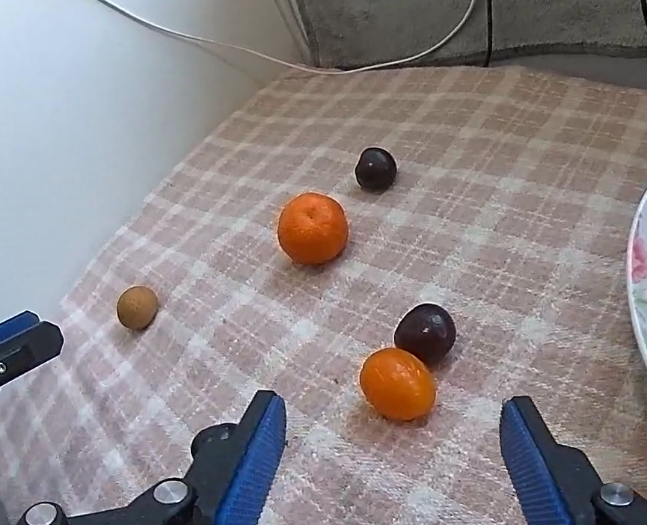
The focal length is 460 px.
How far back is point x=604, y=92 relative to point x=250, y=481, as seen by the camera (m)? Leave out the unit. 0.163
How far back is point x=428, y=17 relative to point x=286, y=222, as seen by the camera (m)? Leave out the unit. 0.106
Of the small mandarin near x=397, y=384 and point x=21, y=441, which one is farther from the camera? point x=21, y=441
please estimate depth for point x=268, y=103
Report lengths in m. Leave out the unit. 0.430
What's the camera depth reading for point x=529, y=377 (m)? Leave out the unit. 0.153
